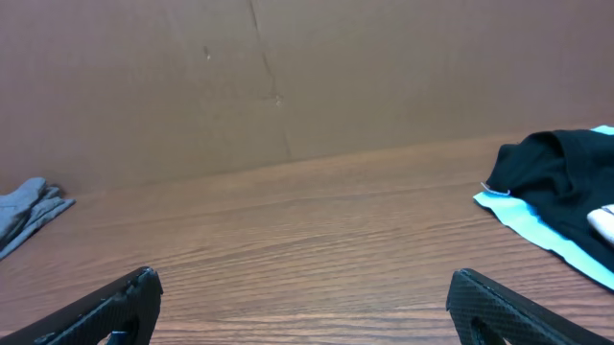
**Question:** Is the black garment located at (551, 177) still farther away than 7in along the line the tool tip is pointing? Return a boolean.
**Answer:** true

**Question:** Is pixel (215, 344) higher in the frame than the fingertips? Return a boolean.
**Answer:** false

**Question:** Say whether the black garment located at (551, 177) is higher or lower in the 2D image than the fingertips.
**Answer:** higher

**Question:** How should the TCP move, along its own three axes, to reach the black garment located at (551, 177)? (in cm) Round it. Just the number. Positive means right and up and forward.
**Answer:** [+28, -8, +25]

